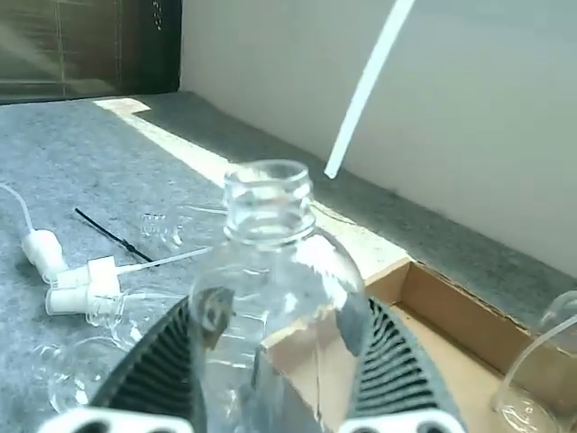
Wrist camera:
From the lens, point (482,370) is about 28 centimeters away.
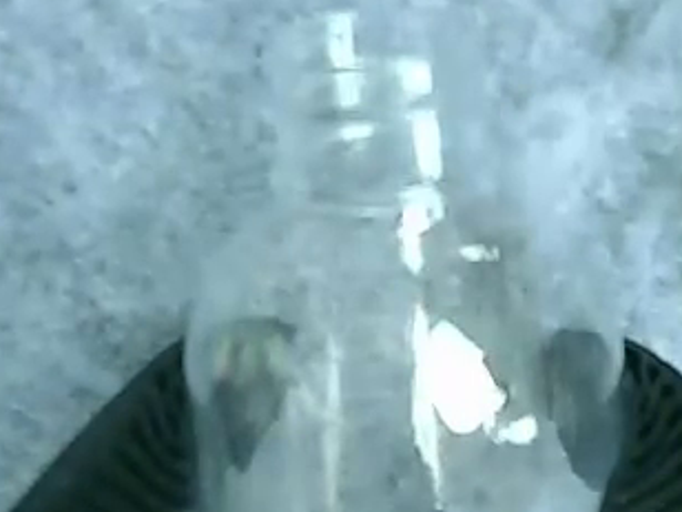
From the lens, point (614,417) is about 10 centimeters away.
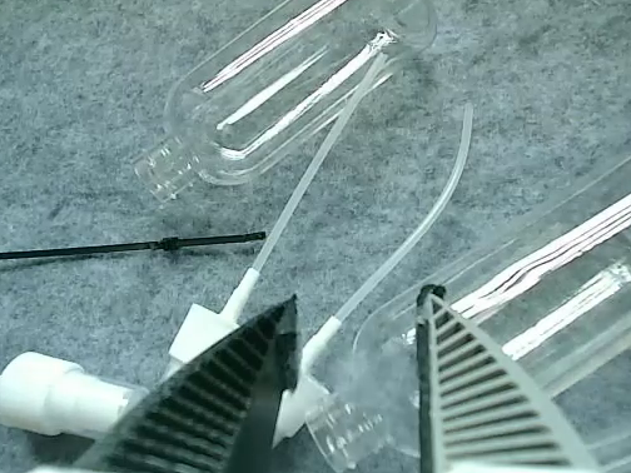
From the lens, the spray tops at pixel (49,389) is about 16 centimeters away.
